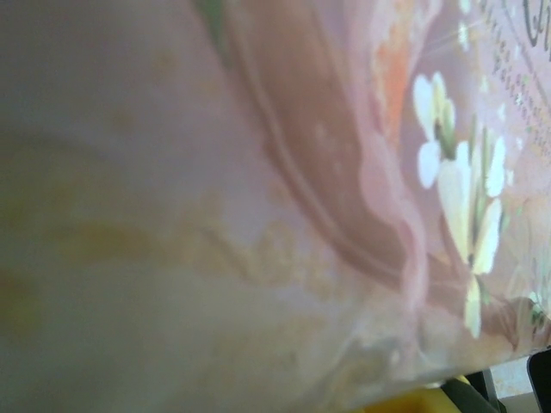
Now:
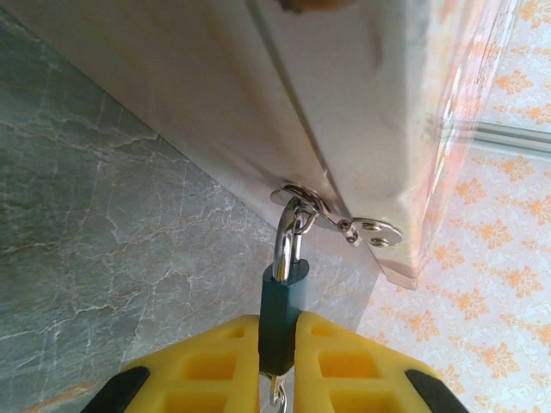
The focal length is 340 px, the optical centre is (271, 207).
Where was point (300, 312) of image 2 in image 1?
moved
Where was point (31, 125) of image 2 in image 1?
out of view
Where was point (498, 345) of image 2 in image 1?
out of view
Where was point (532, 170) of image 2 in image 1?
out of view
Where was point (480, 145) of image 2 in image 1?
out of view
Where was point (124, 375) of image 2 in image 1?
on the gripper
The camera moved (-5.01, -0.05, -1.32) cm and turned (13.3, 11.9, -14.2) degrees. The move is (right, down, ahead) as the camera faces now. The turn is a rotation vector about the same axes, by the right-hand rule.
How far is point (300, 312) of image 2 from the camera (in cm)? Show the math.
In image 1: it moved, so can't triangulate
Depth by eye ≈ 9.0 cm
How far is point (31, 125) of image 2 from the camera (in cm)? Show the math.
In image 1: out of view, so can't triangulate
Depth by eye ≈ 8.2 cm
